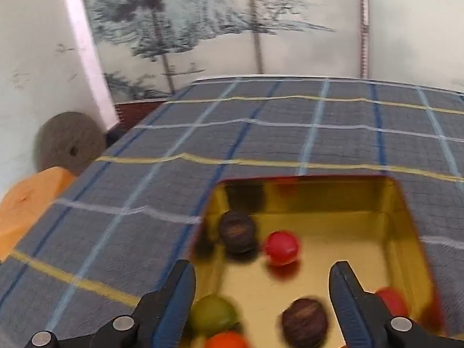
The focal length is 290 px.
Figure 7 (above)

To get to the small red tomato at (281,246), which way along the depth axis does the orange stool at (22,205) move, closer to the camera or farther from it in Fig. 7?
closer

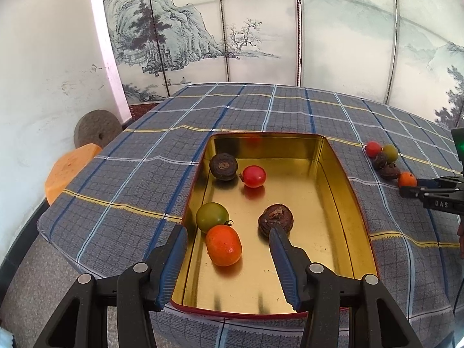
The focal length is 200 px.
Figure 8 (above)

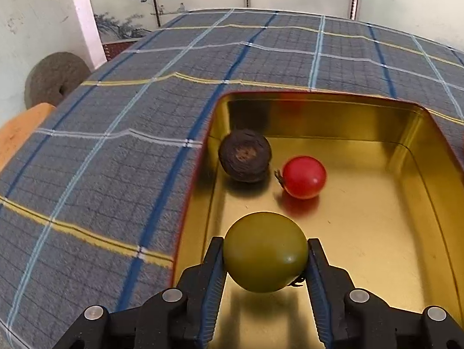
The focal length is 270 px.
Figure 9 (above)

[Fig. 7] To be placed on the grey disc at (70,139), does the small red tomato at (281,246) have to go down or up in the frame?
up

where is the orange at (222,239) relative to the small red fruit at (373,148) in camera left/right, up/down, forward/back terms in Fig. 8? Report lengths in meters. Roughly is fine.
left 0.27, down 0.11, back 0.11

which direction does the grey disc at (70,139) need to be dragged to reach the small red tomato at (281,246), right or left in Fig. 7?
right

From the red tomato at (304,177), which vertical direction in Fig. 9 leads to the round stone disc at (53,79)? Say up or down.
up

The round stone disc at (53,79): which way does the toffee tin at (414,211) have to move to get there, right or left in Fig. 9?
left

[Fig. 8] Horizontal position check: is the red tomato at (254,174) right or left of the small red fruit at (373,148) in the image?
left

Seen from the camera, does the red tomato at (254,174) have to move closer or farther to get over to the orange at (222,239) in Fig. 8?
closer

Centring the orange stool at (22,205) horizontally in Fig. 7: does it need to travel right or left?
right

